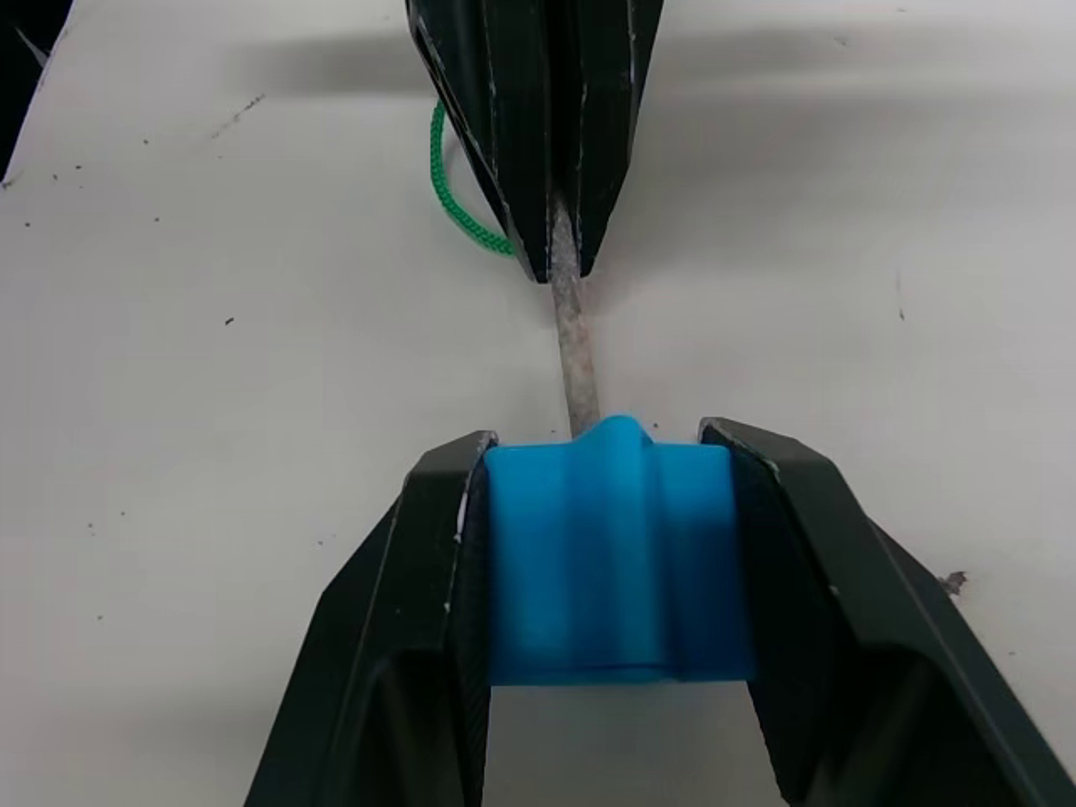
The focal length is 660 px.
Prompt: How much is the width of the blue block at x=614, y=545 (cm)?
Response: Approx. 3 centimetres

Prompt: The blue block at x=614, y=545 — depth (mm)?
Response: Approx. 75 millimetres

